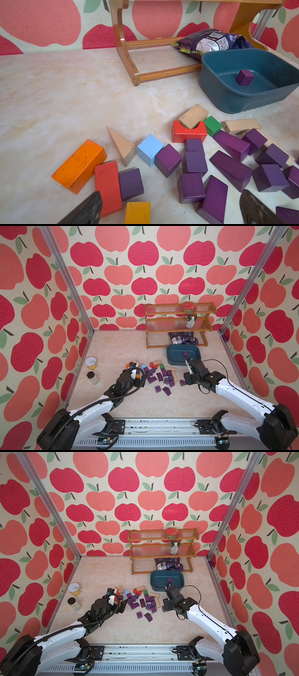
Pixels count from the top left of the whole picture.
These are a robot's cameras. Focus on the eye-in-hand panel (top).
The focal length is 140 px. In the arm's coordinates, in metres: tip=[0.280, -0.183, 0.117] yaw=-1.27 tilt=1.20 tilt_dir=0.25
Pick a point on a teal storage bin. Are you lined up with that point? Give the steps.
Teal storage bin: at (241, 101)
Going straight down, the gripper lands at: (159, 220)
Offset right in the image: about 0.151 m
Offset up in the image: about 0.180 m
Image right, in the arm's axes = (cos(yaw), sin(yaw)) = (cos(-1.27), sin(-1.27)) = (0.296, -0.955)
Image up, in the arm's axes = (-sin(yaw), cos(yaw)) = (0.955, 0.296)
Move = offset right * image right + offset up * image up = 0.151 * (0.296, -0.955) + 0.180 * (0.955, 0.296) = (0.217, -0.091) m
Goal = tip + move = (0.280, -0.183) + (0.217, -0.091) = (0.497, -0.274) m
Length of the move = sqrt(0.217^2 + (-0.091)^2) = 0.235 m
Lined up (within 0.02 m)? 0.235 >= 0.02, so no
